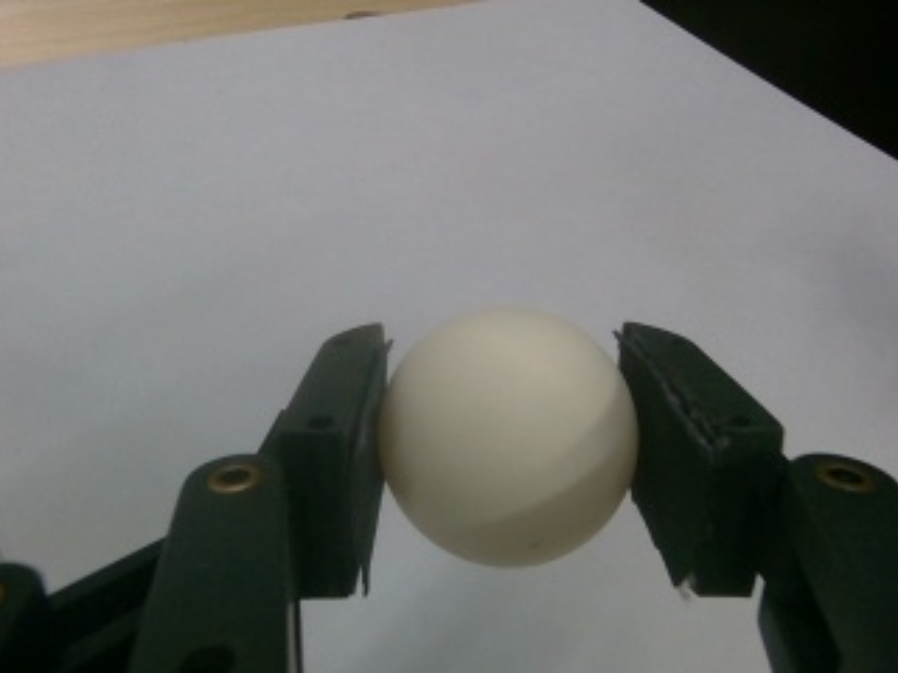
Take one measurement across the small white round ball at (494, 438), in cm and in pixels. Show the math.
True size ≈ 3.6 cm
Edges: (380, 438), (638, 438)
Apparent size = 638 - 380 = 258 px
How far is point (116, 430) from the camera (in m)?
0.185
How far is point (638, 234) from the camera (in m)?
0.317
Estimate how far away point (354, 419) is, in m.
0.077
